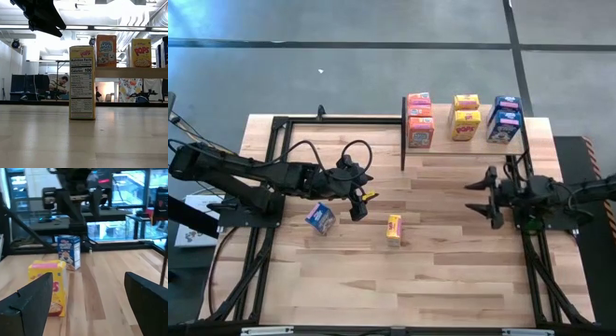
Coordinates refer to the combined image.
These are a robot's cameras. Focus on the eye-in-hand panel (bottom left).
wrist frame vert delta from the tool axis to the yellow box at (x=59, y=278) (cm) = down 10.6
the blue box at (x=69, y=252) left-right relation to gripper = left
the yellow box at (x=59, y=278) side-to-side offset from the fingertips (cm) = left 4.6
